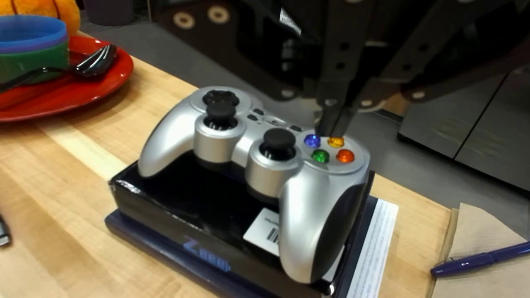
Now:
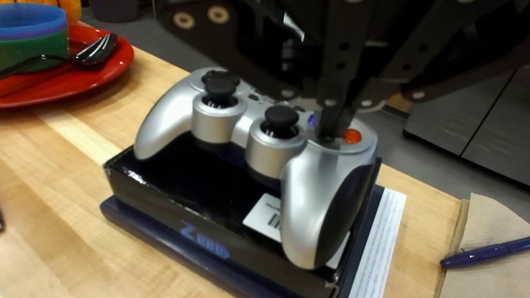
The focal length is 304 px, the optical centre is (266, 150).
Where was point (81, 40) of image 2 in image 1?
[81, 51]
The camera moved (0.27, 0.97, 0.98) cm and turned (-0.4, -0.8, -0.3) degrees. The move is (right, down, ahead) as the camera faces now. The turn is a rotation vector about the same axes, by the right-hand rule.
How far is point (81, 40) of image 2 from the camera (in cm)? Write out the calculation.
Same point in image 1: (81, 51)
Lens distortion: small
Corrected for the turn = (81, 51) rotated by (0.4, 0.8, 0.3) degrees = (87, 49)
Parallax in y = 49 − 40 = 9 px, too small to triangulate
Depth ≈ 46.0 cm
